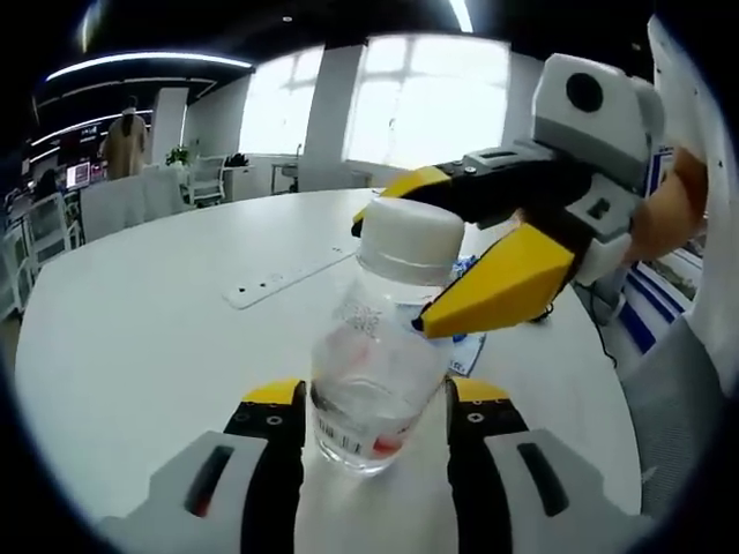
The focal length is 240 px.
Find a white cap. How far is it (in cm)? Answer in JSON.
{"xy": [410, 237], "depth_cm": 6.5}
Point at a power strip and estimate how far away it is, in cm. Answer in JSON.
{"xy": [283, 277], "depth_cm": 36.1}
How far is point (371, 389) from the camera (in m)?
0.08
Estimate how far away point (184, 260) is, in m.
0.35
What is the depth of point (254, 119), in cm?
318.6
